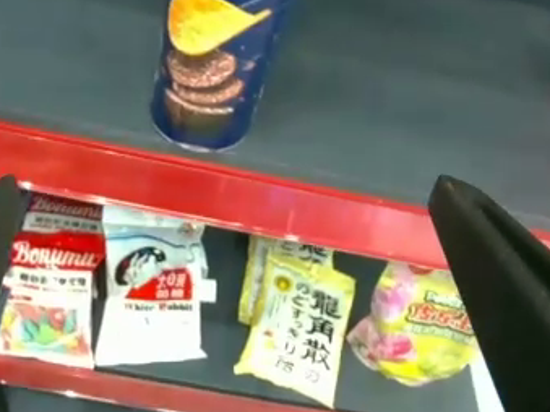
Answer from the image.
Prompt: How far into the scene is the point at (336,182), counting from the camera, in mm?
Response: 356mm

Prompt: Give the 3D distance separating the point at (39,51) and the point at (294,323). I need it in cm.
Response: 49.6cm

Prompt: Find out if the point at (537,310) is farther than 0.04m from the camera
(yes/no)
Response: yes

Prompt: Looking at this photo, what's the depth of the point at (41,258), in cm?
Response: 65.7cm

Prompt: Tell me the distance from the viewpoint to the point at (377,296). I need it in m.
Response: 0.689m

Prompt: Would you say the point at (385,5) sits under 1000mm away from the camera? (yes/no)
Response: yes

